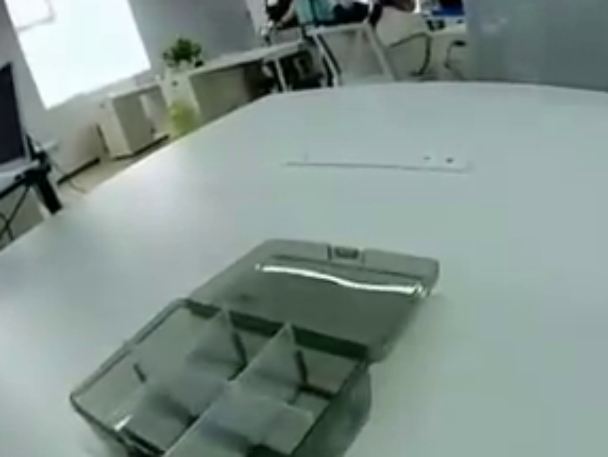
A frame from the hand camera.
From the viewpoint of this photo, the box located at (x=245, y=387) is 23 centimeters away.
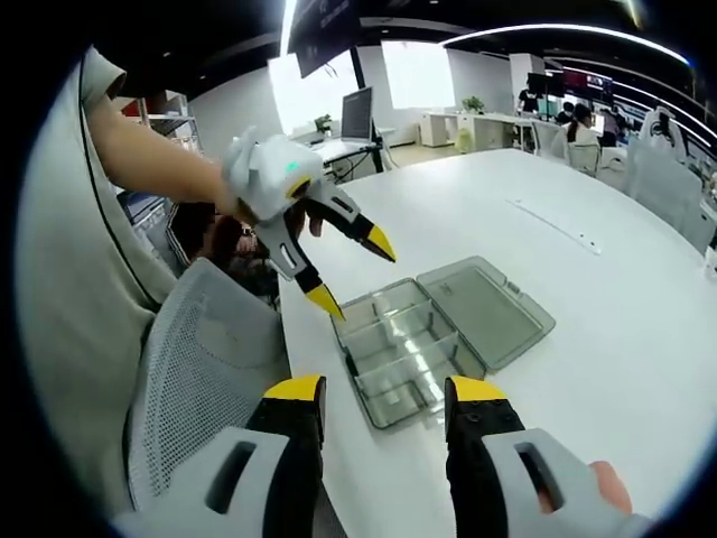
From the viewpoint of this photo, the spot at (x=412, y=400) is 23 centimeters away.
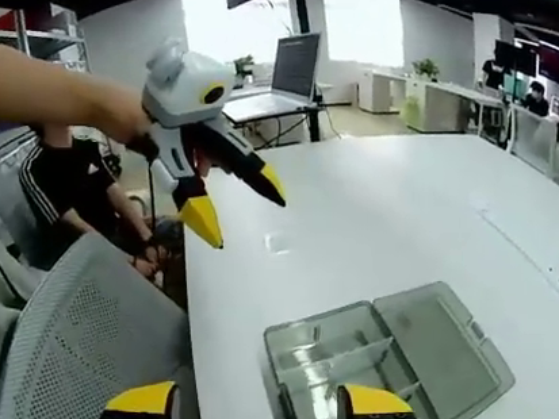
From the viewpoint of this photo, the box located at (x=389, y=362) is 24 centimeters away.
